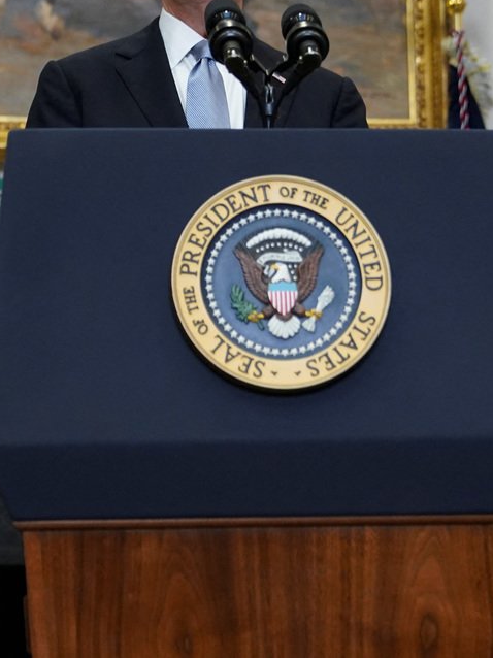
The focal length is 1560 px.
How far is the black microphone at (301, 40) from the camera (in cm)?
201.4
